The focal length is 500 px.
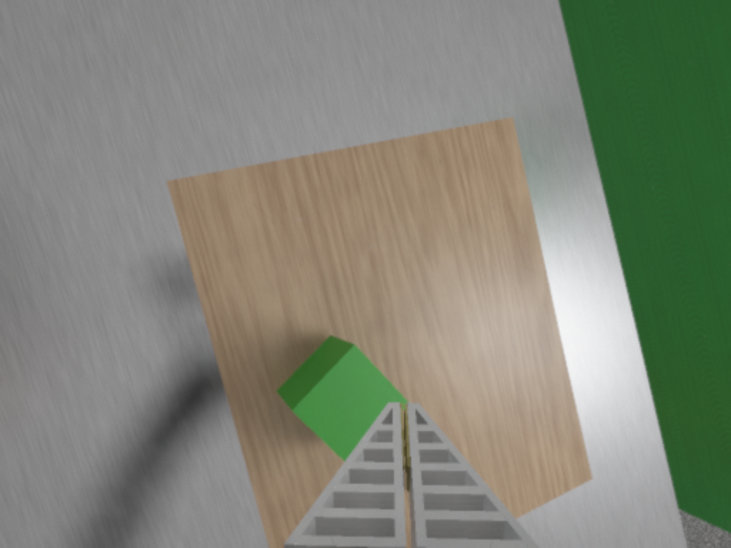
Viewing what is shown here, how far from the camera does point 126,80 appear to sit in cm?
27.1

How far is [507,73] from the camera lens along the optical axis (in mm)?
357

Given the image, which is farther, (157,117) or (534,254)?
(534,254)

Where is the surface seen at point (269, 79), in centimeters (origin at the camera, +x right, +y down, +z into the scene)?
(-5.8, -11.7, 29.8)

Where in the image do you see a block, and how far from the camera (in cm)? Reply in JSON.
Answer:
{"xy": [339, 394], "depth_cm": 26.2}

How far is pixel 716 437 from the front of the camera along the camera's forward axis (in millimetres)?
656

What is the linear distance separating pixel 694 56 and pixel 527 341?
1.370 ft

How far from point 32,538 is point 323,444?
15.7 centimetres

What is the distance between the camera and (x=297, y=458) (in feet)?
0.989

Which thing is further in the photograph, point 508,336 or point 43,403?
point 508,336

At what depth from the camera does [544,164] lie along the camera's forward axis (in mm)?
367

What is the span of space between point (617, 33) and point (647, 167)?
171 millimetres

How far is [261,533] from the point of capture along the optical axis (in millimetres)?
294

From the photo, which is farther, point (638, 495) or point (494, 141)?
point (638, 495)

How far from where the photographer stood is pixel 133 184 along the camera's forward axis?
272 millimetres

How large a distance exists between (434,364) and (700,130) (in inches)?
18.06

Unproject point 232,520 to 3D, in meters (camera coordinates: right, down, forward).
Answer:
(-0.078, 0.143, 0.288)

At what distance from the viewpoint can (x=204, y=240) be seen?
284 millimetres
